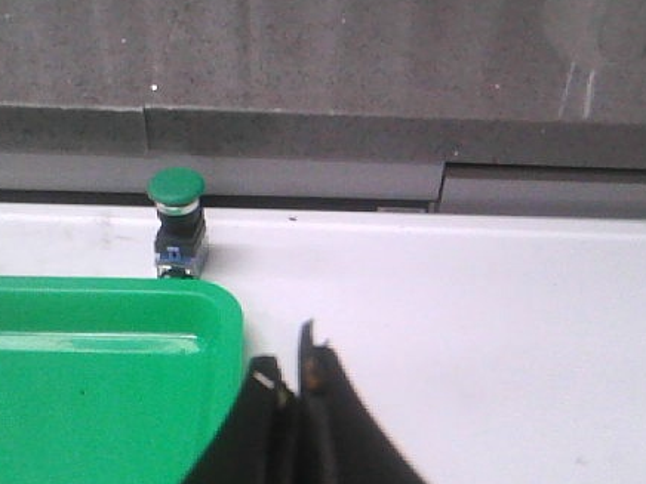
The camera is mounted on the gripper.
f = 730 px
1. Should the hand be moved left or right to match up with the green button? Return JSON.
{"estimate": "left"}
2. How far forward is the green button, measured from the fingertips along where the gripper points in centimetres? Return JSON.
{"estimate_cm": 36.0}
